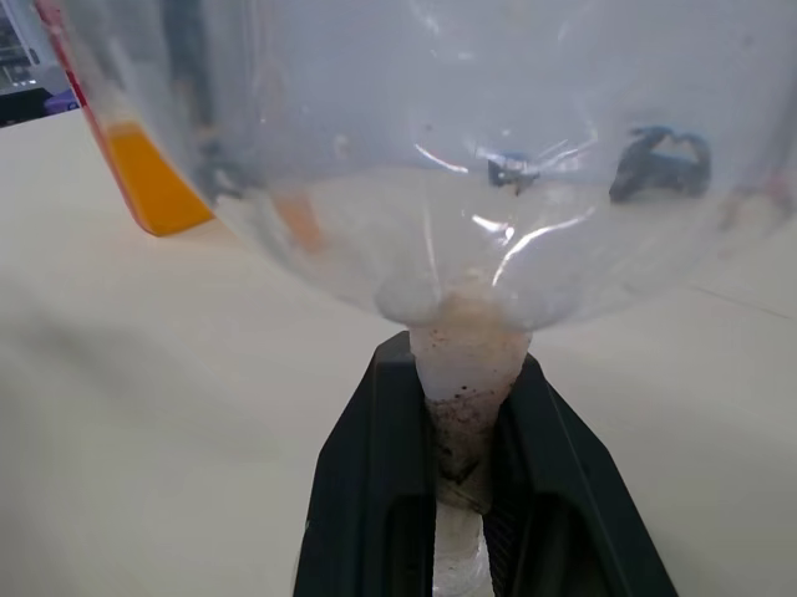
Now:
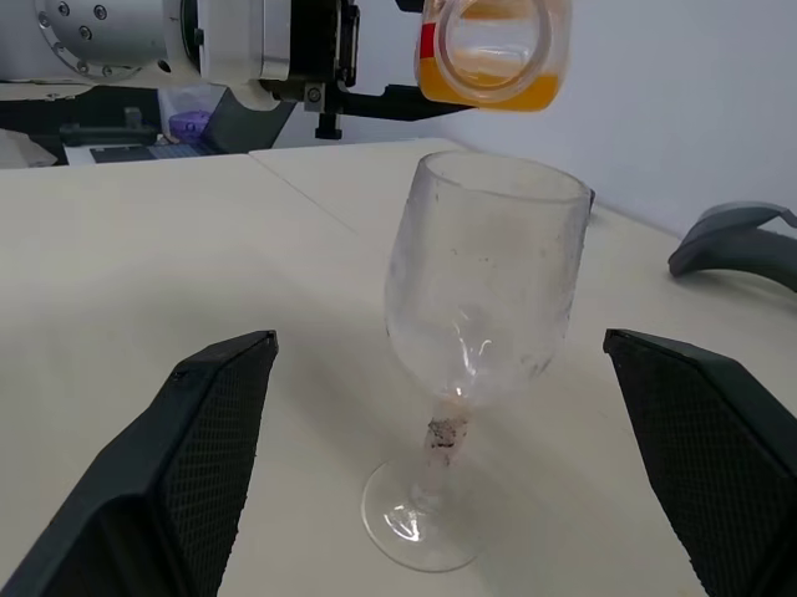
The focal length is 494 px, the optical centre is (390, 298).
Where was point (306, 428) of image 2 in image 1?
[196, 460]
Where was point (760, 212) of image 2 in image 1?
out of view
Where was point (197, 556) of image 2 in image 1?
on the gripper
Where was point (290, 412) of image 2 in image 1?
[167, 437]
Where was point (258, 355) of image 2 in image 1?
on the gripper
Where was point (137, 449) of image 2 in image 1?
on the gripper
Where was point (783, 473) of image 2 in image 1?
on the gripper
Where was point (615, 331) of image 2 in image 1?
on the gripper
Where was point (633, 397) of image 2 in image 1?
on the gripper
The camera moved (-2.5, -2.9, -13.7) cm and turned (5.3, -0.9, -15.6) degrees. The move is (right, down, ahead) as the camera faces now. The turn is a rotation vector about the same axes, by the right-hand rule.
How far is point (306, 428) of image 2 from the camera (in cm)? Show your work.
In image 1: (196, 460)
Lens distortion: small
With the camera's turn undone = (196, 460) rotated by (-5.3, 0.9, 15.6) degrees = (156, 451)
Disparity in x = 156 − 306 = -150 px
Pixels from centre = 156 − 390 = -234 px
Depth = (focal length × move right − pixels from centre × move ahead) ÷ disparity = (494 × (-2.5) − (-234) × (-13.7)) ÷ (-150) = (-1235 − 3205.8) ÷ (-150) = -4440.8 ÷ (-150) = 29.6 cm
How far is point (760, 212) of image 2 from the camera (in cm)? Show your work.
In image 1: out of view, so can't triangulate
Depth by eye ≈ 47.2 cm
